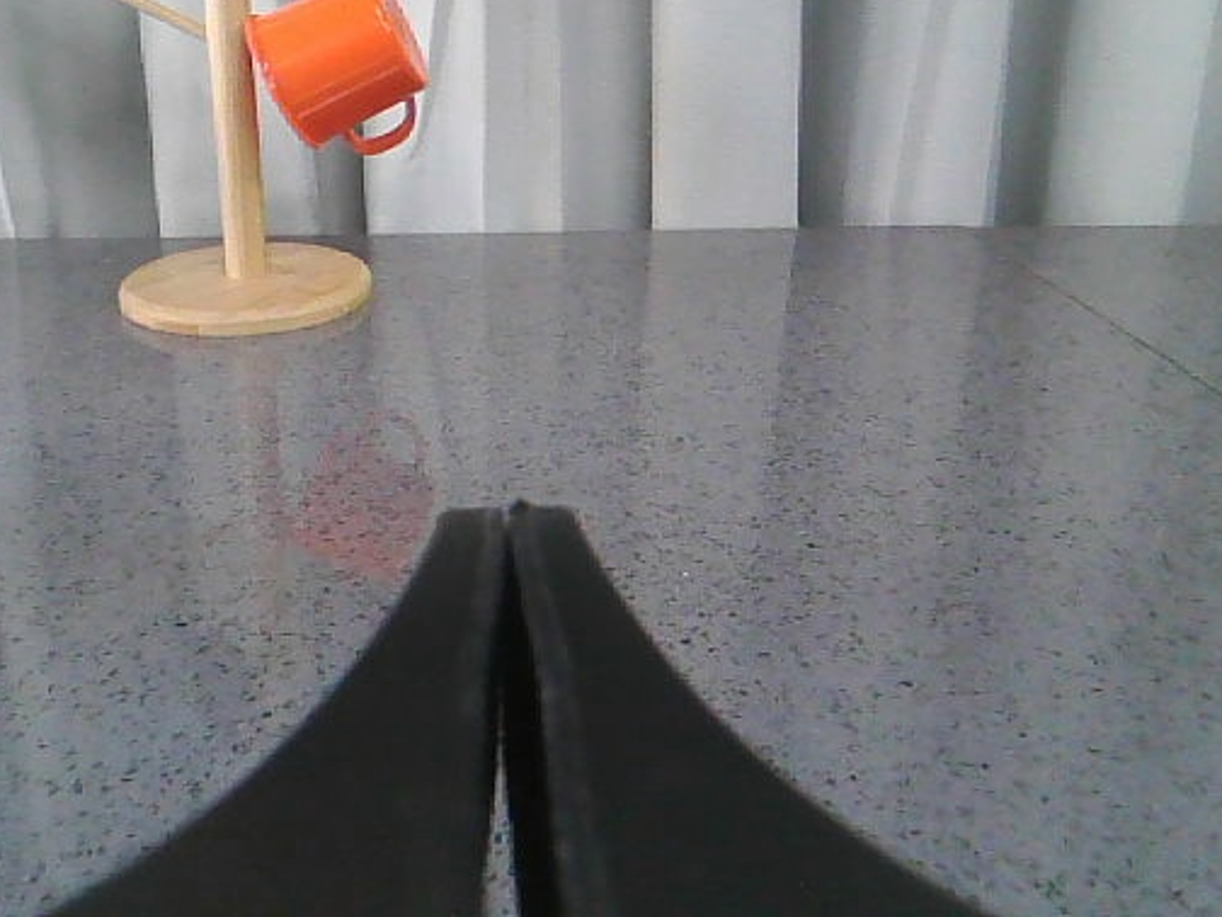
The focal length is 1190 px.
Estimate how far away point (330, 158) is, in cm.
75.6
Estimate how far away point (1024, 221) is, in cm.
78.6
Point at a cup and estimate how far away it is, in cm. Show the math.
Location: (340, 57)
Opposite edges: (278, 101), (413, 41)
Size in the image = √((413 − 278)² + (101 − 41)²) = 148 px
Real size ≈ 7.4 cm
Depth = focal length × real size ÷ size in the image = 1190 × 7.4 ÷ 148 = 59.5 cm
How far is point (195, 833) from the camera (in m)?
0.07
